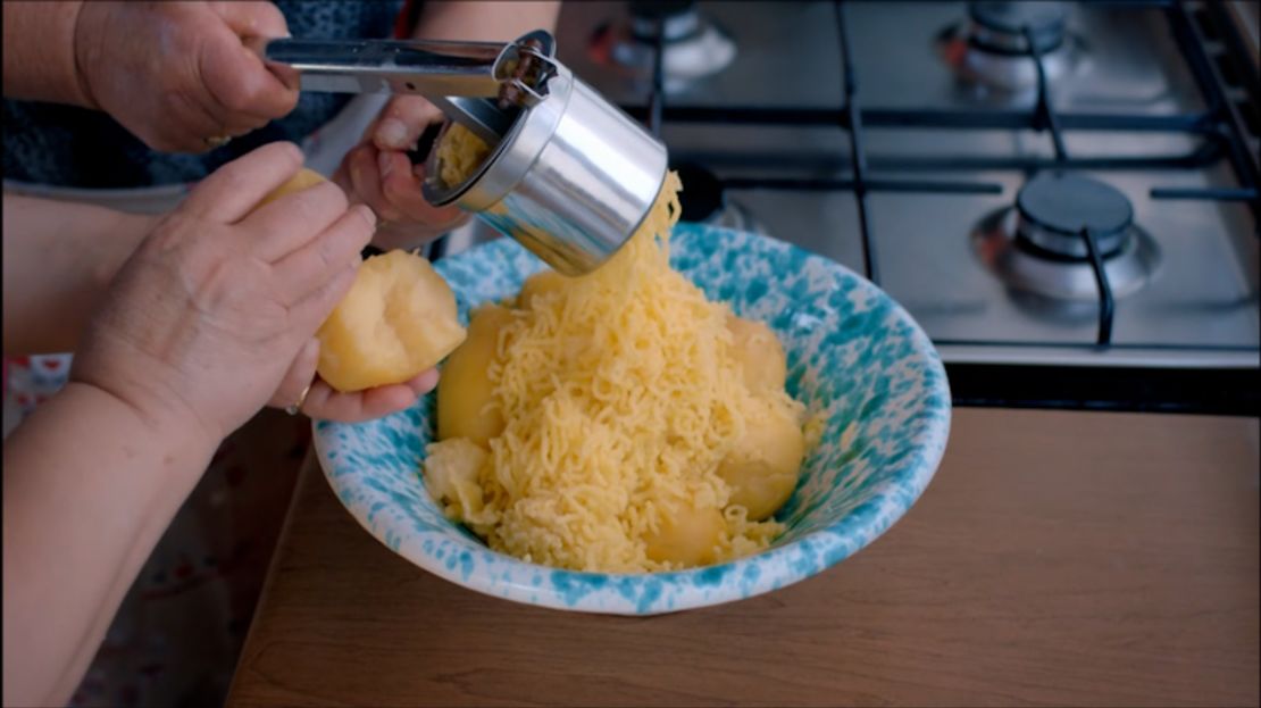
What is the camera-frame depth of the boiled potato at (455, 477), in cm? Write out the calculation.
Edges: (454, 439), (455, 521)
Physical size across the line of sight ≈ 5.7 cm
Size in the image = √((455 - 454)² + (521 - 439)²) = 82 px
Focal length ≈ 1160 px
Depth = focal length · physical size / size in the image = 1160 · 5.7 / 82 = 80.6 cm
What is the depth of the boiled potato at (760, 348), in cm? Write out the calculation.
Edges: (735, 315), (767, 391)
Physical size across the line of sight ≈ 6.1 cm
Size in the image = √((767 - 735)² + (391 - 315)²) = 82 px
Depth = focal length · physical size / size in the image = 1160 · 6.1 / 82 = 86.3 cm
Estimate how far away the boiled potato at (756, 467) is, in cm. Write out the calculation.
Edges: (797, 415), (746, 517)
Physical size across the line of sight ≈ 7.9 cm
Size in the image = √((797 - 746)² + (517 - 415)²) = 114 px
Depth = focal length · physical size / size in the image = 1160 · 7.9 / 114 = 80.4 cm
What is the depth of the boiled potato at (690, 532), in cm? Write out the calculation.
Edges: (647, 535), (724, 535)
Physical size across the line of sight ≈ 5.0 cm
Size in the image = 724 - 647 = 77 px
Depth = focal length · physical size / size in the image = 1160 · 5.0 / 77 = 75.3 cm
